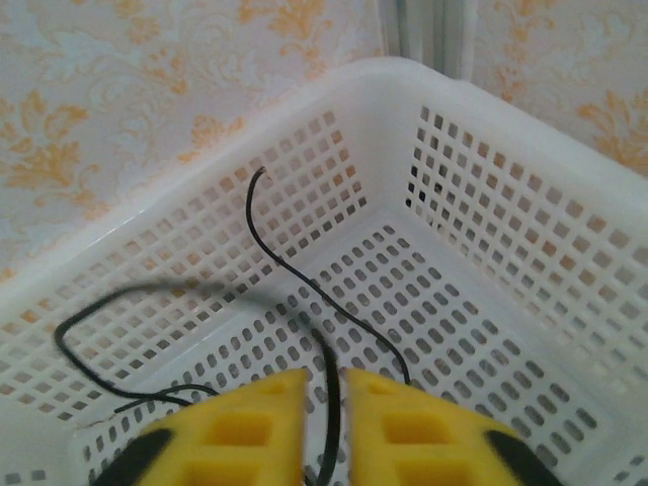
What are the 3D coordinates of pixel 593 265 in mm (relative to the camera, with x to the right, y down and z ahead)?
(117, 11, 173)

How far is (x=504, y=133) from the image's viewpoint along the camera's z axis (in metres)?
0.184

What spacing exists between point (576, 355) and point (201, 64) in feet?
0.791

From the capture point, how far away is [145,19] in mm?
166

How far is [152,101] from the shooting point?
18.9cm

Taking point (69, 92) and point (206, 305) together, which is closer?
point (69, 92)

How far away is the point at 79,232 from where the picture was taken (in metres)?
0.209

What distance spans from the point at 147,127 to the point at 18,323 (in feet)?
0.409

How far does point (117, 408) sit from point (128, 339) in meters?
0.050

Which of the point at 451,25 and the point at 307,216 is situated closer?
the point at 451,25

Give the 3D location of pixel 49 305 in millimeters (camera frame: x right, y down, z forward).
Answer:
(-150, 35, 211)

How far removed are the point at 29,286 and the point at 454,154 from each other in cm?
23.4

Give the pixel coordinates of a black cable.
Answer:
(281, 262)

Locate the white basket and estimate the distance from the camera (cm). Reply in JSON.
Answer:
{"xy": [505, 173], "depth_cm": 19.2}

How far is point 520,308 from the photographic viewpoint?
22.4cm

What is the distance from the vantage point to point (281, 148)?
233mm

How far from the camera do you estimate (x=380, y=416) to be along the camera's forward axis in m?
0.069

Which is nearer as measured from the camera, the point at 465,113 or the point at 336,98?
the point at 465,113

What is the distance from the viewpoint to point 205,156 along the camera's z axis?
0.724 ft
